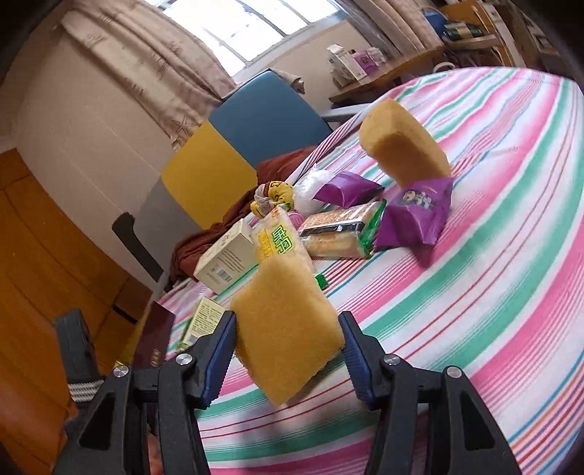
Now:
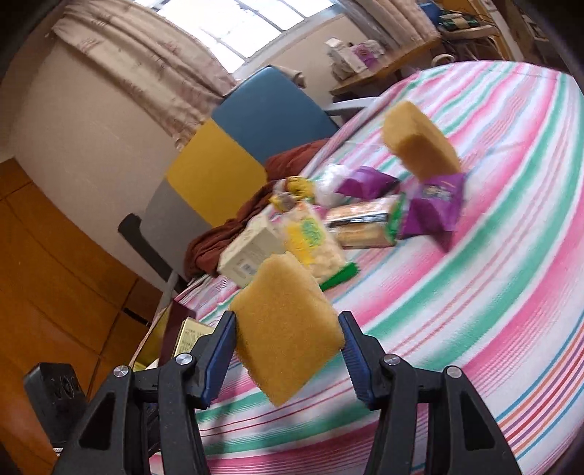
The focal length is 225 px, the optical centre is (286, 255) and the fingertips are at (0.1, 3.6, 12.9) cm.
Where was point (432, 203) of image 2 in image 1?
[410, 211]
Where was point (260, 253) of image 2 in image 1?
[235, 259]
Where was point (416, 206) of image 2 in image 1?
[392, 215]
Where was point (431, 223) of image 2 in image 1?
[408, 234]
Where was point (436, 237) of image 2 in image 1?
[414, 250]
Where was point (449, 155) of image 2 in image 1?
[437, 159]
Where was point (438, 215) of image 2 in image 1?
[417, 225]
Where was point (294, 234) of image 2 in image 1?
[265, 241]
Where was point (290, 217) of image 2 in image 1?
[264, 224]
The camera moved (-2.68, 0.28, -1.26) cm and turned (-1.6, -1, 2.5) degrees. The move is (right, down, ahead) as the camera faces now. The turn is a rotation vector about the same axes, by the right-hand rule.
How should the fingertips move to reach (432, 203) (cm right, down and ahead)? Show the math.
Match in image 1: (410, 211)
Lens distortion: too large to triangulate
Depth by eye ≈ 13.1 cm
Right of the camera ≈ 10.2 cm
Down from the camera ≈ -3.6 cm
Offset = (right, down, depth) - fingertips = (10.2, -3.6, 13.1) - (0.1, 3.6, 12.9) = (10.1, -7.2, 0.2) cm
Between the fingers? no
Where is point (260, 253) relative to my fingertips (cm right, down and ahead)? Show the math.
Match in image 1: (235, 259)
Lens distortion: small
With the camera's turn undone = (235, 259) rotated by (1.6, 1, -2.5) degrees = (239, 255)
Parallax in x = 239 - 260 = -21 px
Pixels from centre = 239 - 286 = -47 px
Depth = (focal length · move right - pixels from centre · move ahead) / parallax = (225 · (-2.68) - (-47) · (-1.26)) / (-21) = (-603 - 59.22) / (-21) = -662.22 / (-21) = 31.5 cm
Right of the camera = (x - centre x) · depth / focal length = (260 - 286) · 31.5 / 225 = -3.6 cm
Down from the camera = (y - centre y) · depth / focal length = (253 - 255) · 31.5 / 225 = -0.3 cm
Offset = (right, down, depth) - fingertips = (-3.6, -0.3, 31.5) - (0.1, 3.6, 12.9) = (-3.7, -3.9, 18.6) cm
Between the fingers? no
